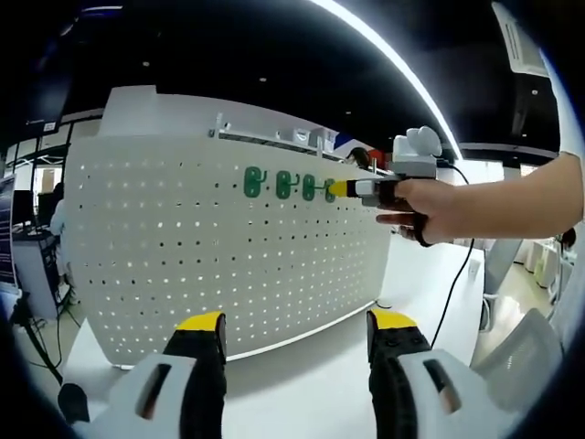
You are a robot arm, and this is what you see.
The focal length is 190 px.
From the viewpoint of this photo, the plate @ (183,256) is 22.8 cm away.
The white tabletop @ (302,366) appears at a camera distance of 28.7 cm.
Comparing pixel (430,291) with pixel (252,262), the object at greater depth is pixel (430,291).
Relative to the camera, pixel (286,233) sits at a depth of 31.6 cm.
Checking pixel (421,228) against pixel (304,160), the farther from the camera turns out to be pixel (304,160).
In camera coordinates, pixel (334,383) has a depth of 24.1 cm.
The distance from the camera to pixel (401,146) comes out to 22.7 cm.
